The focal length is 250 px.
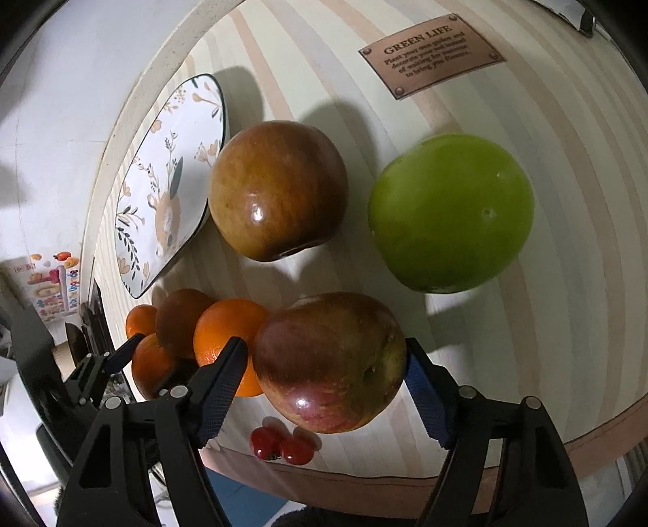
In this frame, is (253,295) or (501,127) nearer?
(501,127)

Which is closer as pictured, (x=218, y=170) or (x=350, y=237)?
(x=218, y=170)

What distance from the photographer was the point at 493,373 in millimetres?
99

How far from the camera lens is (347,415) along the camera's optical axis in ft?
0.27

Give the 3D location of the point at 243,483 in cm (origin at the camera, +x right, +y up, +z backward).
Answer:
(-11.3, -29.8, -25.3)

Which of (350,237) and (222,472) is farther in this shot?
(222,472)

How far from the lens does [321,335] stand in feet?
0.27

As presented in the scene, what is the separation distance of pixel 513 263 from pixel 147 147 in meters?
0.33

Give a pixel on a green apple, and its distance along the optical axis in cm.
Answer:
[450,213], 6.0 cm

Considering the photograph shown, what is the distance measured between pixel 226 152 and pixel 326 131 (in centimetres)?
6.6

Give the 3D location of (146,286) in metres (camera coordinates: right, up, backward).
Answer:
(-0.185, -0.012, -0.217)

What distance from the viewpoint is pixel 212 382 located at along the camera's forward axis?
7.6cm

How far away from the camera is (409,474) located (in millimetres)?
129

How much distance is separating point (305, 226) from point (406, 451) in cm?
15.2

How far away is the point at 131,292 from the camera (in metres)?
0.24

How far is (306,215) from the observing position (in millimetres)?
85

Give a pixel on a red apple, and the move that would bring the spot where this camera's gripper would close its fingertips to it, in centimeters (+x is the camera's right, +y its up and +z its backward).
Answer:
[330,360], offset (0.2, 0.9, 5.0)

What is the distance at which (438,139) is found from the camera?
0.06 meters

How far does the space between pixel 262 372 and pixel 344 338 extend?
0.125 ft
